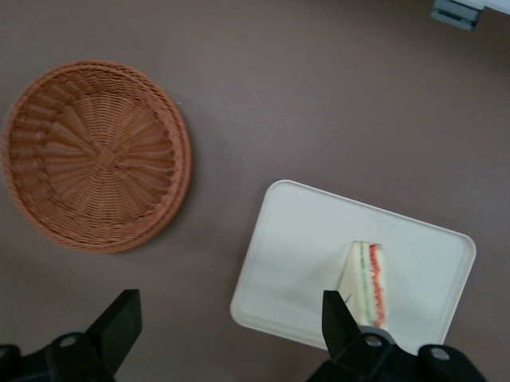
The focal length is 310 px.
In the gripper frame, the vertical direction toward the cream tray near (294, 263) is down.
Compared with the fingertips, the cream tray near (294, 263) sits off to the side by 8 cm right.
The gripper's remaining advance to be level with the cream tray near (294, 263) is 36 cm.
